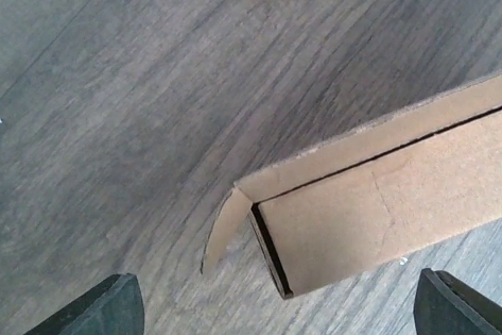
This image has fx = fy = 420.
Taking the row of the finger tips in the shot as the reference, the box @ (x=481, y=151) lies above it.
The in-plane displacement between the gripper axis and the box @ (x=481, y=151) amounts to 6 cm to the right and 2 cm up.
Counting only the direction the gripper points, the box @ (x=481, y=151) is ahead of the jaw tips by 4 cm.
